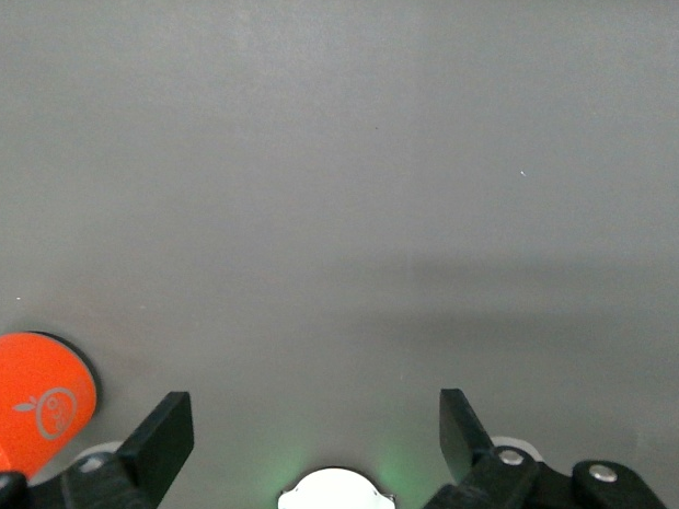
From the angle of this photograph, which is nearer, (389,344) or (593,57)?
(593,57)

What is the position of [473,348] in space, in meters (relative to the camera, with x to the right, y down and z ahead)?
(0.190, 0.133, 0.597)

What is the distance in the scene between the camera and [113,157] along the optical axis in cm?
56.0

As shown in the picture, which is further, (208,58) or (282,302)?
(282,302)

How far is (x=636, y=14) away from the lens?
18.77 inches

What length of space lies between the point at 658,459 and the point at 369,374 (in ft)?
1.48

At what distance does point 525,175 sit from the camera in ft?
1.74

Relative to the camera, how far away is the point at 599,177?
526 mm

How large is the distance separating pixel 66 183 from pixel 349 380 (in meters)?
0.48

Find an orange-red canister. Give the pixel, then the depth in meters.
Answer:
(34, 394), 0.542 meters

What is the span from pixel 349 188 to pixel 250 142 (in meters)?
0.14

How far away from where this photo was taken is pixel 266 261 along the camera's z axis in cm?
58.4

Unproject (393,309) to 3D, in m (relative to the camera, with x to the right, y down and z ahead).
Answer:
(0.075, 0.076, 0.590)

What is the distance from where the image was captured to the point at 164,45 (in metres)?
0.52

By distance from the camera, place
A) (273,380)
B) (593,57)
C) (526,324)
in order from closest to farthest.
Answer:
(593,57), (526,324), (273,380)

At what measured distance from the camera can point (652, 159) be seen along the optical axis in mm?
516

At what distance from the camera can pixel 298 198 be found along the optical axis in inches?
21.99

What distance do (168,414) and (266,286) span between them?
1.519 feet
